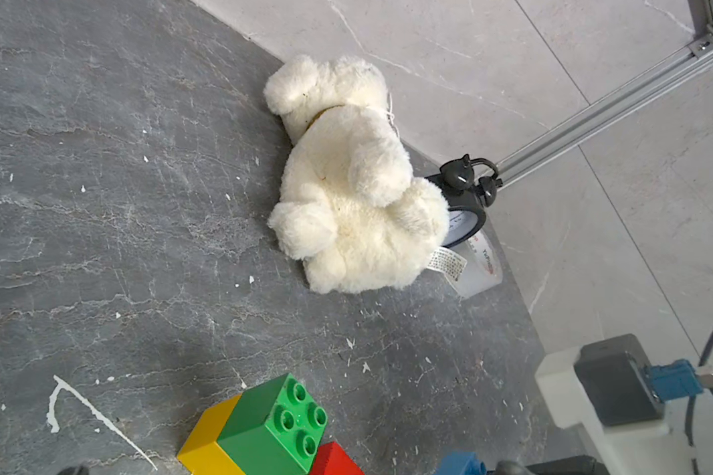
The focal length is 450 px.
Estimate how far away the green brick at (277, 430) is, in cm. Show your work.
Actual size ≈ 4.8 cm
Edge pixels: (239, 466), (312, 399)
Size in pixels = √((312 − 239)² + (466 − 399)²) = 99 px
Distance from the camera = focal length × actual size ÷ size in pixels = 450 × 4.8 ÷ 99 = 21.8 cm
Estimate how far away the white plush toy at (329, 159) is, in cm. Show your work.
Actual size ≈ 22.3 cm
Edge pixels: (283, 66), (393, 286)
Size in pixels = √((393 − 283)² + (286 − 66)²) = 246 px
Distance from the camera = focal length × actual size ÷ size in pixels = 450 × 22.3 ÷ 246 = 40.8 cm
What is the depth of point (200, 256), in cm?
32.6
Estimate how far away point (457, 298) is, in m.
0.603
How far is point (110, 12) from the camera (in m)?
0.377
